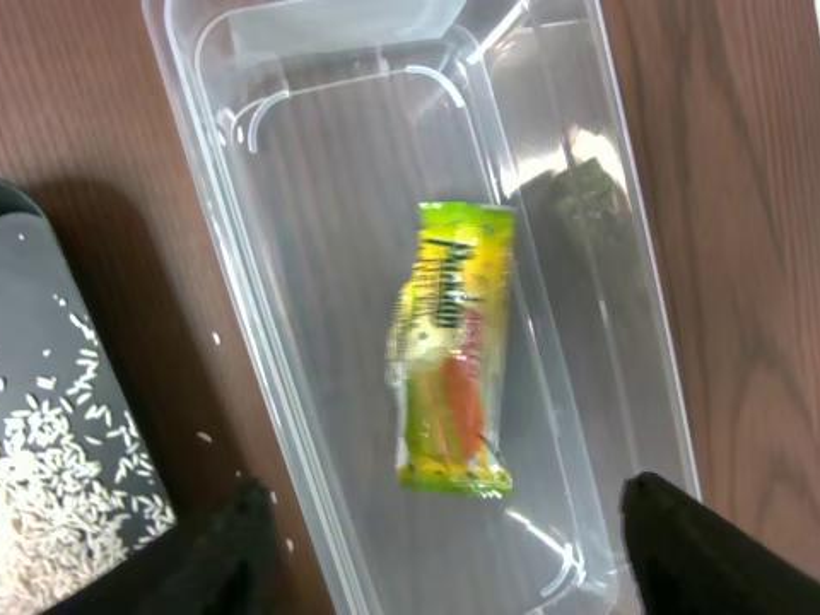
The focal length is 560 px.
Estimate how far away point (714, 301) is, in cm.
33.5
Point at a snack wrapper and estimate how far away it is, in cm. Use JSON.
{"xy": [448, 332], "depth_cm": 23.9}
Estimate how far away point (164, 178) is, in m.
0.239
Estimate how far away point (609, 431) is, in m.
0.316
